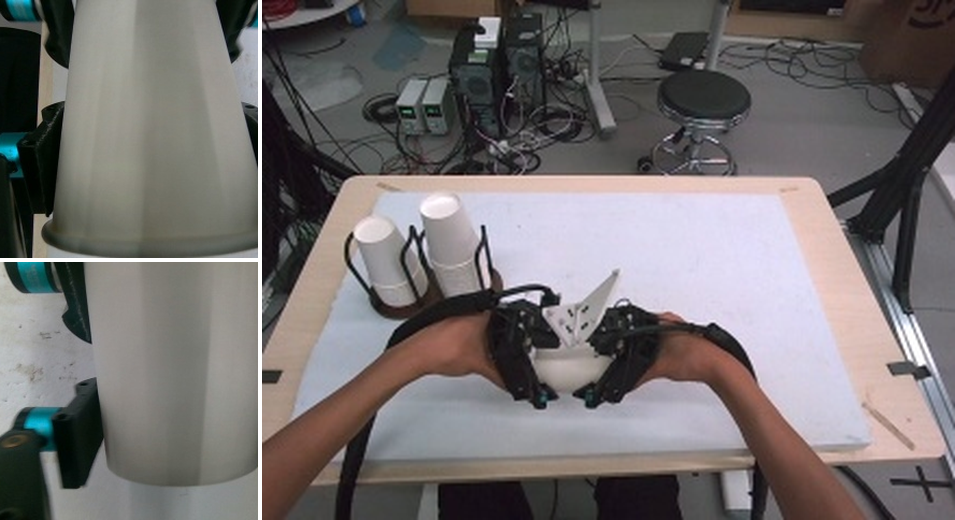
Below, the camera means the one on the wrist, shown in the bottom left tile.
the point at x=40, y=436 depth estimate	2.8 inches
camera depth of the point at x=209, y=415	2.5 inches
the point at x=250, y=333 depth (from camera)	2.4 inches
